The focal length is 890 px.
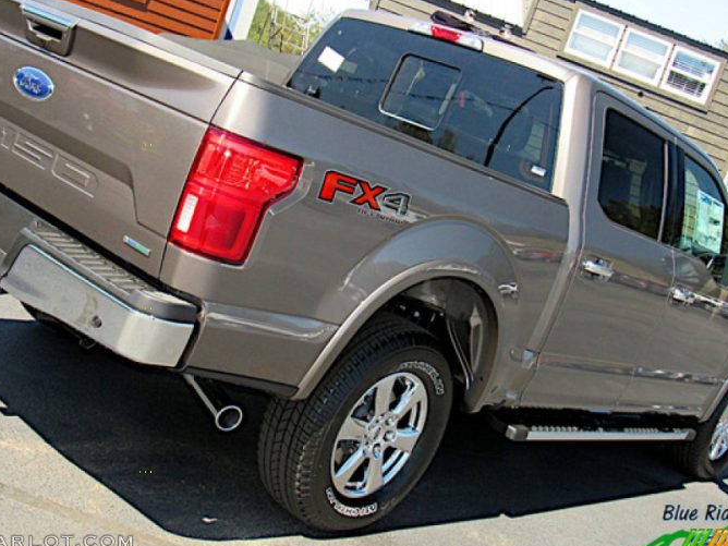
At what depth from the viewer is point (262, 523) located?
3461mm

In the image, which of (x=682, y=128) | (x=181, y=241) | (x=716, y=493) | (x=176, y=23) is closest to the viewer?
(x=181, y=241)

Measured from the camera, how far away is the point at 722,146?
20.6 meters

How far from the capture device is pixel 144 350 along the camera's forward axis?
2702 mm

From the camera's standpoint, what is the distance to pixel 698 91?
2047 cm

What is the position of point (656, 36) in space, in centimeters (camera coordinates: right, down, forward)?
(665, -538, 2018)

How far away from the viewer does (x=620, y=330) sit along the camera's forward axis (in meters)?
4.48

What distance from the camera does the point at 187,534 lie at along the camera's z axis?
3.23m

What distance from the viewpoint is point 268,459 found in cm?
330

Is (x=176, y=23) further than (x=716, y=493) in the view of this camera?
Yes

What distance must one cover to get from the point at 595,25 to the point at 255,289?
18.9 metres

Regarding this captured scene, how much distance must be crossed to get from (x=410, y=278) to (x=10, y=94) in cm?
165

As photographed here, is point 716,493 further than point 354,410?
Yes

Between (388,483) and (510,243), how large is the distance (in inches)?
43.2

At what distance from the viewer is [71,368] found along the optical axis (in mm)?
4439

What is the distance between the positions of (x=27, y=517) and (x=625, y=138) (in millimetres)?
3164

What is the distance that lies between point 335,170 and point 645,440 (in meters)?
3.08

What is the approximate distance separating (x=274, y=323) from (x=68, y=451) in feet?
4.03

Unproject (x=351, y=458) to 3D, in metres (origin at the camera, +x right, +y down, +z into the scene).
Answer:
(-0.05, 0.71, 3.42)

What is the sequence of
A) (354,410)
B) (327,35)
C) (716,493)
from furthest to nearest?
(716,493) → (327,35) → (354,410)

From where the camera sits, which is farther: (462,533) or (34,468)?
(462,533)

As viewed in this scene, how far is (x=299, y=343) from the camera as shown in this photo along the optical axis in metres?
3.01

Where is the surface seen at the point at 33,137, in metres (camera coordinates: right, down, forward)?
(-1.21, -0.49, 3.23)
